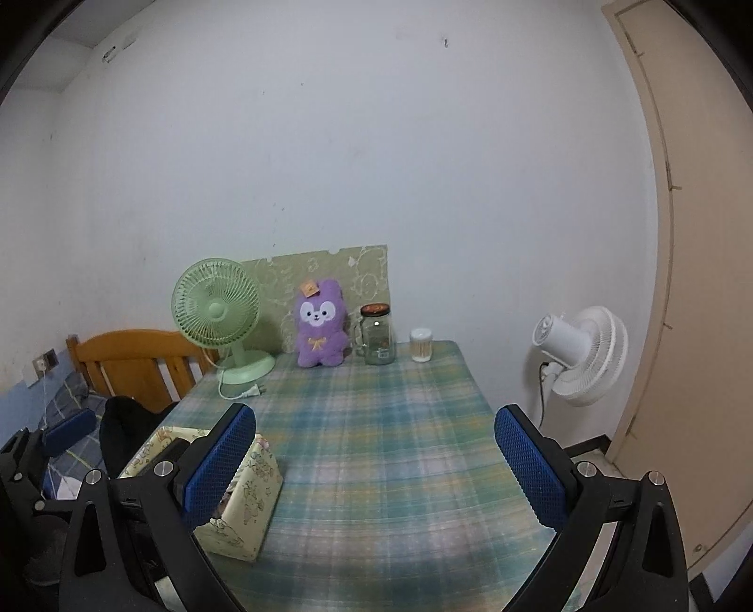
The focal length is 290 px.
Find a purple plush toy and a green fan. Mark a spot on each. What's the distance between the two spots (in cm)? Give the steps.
Purple plush toy: at (320, 315), depth ≈ 71.8 cm
Green fan: at (215, 298), depth ≈ 57.2 cm
Difference in the image plane ≈ 21.8 cm
Depth difference = 71.8 - 57.2 = 14.6 cm
Straight-line distance = √(difference in the image plane² + depth difference²) = √(21.8² + 14.6²) = 26.2 cm
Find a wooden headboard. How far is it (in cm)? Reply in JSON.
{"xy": [132, 356], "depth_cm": 81.9}
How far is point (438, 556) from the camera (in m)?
0.252
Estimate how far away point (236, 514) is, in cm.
23.6
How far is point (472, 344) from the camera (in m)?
0.838
